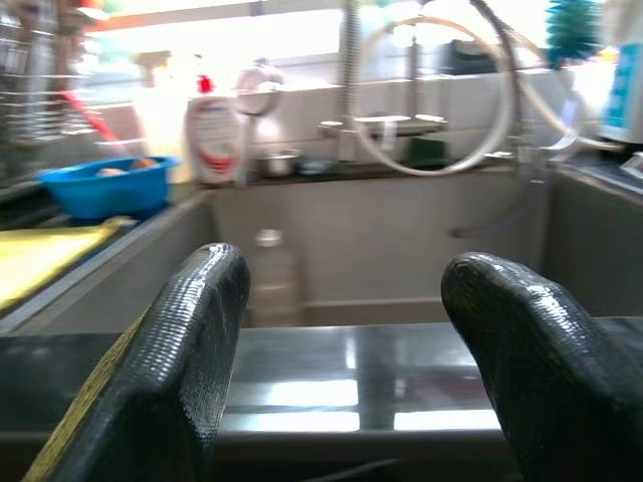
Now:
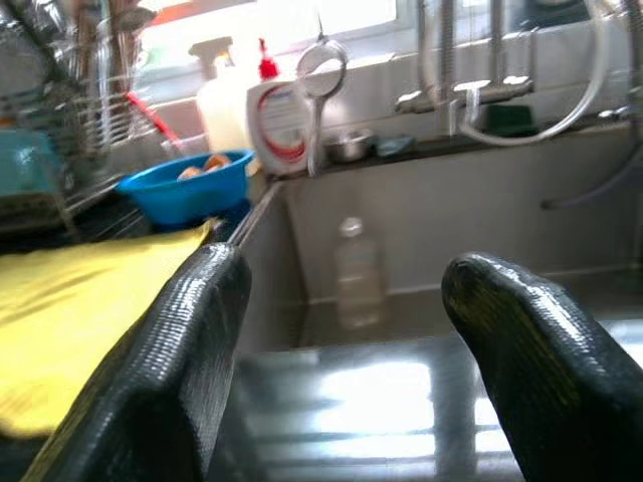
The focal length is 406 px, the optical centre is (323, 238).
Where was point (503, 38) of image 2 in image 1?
[420, 80]
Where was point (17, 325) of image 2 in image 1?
out of view
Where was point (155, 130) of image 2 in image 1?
[92, 129]
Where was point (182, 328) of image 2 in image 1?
on the gripper
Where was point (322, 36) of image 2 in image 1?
[259, 59]
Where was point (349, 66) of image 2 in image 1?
[283, 89]
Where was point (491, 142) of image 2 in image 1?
[404, 171]
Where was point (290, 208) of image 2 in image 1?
[217, 216]
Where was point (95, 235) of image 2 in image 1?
[15, 223]
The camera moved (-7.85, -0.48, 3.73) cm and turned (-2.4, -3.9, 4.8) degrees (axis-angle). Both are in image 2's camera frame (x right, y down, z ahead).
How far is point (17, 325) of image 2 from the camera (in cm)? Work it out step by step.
In image 1: out of view, so can't triangulate
Depth ≈ 29.3 cm
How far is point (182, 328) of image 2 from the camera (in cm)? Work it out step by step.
In image 1: it moves with the camera, so can't triangulate
Depth ≈ 6.2 cm
